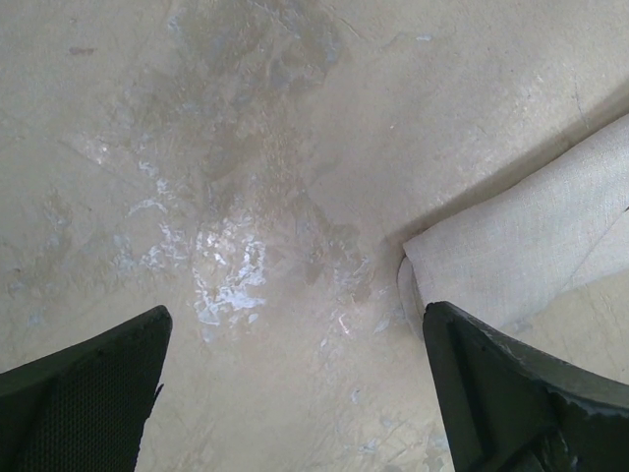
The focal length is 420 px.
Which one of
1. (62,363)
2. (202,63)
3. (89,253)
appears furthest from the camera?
(89,253)

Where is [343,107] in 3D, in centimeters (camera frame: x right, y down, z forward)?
(1.8, -7.7, 25.5)

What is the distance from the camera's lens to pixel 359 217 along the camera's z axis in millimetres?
274

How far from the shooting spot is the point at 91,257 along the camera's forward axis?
26.3 cm

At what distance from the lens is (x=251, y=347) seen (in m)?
0.291

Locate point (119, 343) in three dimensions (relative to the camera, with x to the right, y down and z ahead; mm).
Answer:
(-51, 28, 111)

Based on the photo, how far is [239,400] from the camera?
301 millimetres

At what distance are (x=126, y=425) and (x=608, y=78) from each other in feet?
1.064

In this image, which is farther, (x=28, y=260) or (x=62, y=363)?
(x=28, y=260)

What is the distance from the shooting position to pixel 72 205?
0.253 m

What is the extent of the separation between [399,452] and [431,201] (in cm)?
20.2

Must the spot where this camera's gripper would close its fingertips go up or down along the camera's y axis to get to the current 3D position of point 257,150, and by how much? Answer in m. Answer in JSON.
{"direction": "up", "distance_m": 0.078}

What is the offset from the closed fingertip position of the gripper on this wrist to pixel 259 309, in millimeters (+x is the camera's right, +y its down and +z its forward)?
(-33, 23, 136)

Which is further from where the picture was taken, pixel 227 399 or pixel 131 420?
pixel 227 399

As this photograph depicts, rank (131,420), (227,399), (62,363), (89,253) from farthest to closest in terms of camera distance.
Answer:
1. (227,399)
2. (89,253)
3. (131,420)
4. (62,363)

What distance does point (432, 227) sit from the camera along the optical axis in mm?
268

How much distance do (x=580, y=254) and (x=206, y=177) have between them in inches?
9.62

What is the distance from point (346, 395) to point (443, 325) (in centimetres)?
18.9

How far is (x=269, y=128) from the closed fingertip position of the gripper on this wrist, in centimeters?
14.1

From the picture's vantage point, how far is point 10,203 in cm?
24.9

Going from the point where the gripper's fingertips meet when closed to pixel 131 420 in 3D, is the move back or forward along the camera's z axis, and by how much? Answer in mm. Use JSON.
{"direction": "back", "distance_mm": 30}

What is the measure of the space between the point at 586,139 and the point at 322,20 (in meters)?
0.178

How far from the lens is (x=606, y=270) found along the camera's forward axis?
289 mm

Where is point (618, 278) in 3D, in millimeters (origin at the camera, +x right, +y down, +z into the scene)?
(229, 32, 309)

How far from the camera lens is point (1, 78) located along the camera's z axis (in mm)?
231

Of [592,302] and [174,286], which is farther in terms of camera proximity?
[592,302]

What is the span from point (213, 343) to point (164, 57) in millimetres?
180
